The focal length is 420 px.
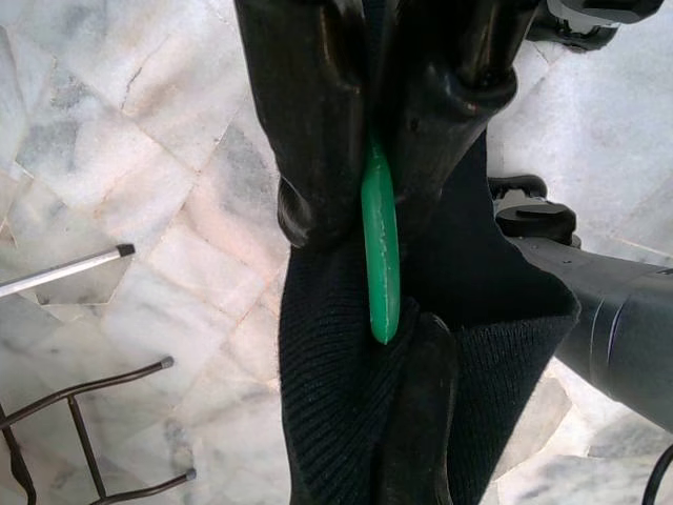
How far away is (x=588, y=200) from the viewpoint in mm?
701

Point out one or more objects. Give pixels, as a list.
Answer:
- green hanger (381, 254)

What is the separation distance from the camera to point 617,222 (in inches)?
27.43

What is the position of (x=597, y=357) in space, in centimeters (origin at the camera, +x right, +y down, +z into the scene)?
(16.7, 6.2, 26.5)

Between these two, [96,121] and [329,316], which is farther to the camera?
[96,121]

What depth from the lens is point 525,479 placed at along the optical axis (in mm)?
990

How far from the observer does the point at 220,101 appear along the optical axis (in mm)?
752

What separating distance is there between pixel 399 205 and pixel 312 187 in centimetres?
1.8

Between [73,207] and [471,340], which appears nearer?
[471,340]

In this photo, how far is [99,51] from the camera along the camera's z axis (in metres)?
0.755

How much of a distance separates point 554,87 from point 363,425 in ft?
2.363

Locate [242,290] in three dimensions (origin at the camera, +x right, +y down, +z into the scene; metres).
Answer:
(-0.200, 0.066, 0.898)

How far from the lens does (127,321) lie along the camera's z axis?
989 millimetres

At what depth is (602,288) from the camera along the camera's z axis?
274 mm

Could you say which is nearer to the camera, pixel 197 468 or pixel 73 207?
pixel 73 207

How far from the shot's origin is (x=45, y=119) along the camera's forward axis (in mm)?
825

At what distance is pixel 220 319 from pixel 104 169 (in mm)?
390

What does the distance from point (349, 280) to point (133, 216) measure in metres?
0.898
